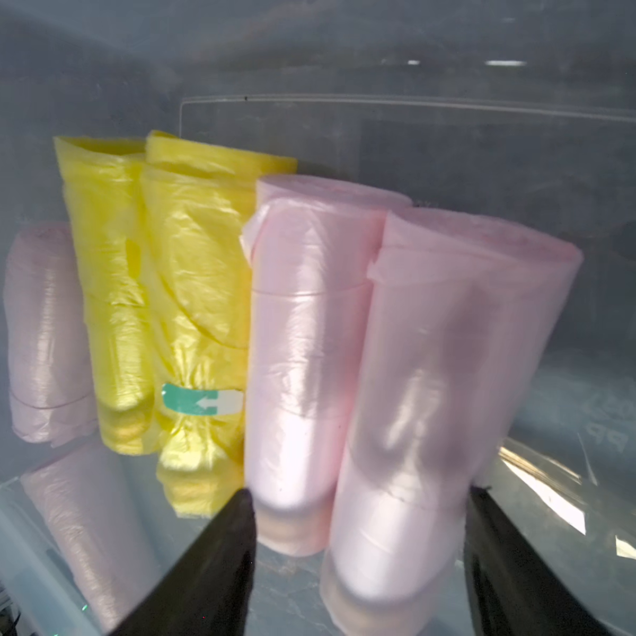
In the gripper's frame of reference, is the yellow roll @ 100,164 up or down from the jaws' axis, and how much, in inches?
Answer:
Up 3 inches
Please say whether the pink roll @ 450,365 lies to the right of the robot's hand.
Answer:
Yes
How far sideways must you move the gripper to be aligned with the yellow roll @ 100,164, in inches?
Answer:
Left 3 inches
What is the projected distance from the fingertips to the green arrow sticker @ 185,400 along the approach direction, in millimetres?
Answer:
36 millimetres
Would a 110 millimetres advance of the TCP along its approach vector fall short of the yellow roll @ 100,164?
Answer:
No
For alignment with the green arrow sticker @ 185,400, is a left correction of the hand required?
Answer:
Yes
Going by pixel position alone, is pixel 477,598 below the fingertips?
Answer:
Yes
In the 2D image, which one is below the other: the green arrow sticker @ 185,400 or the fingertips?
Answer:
The fingertips
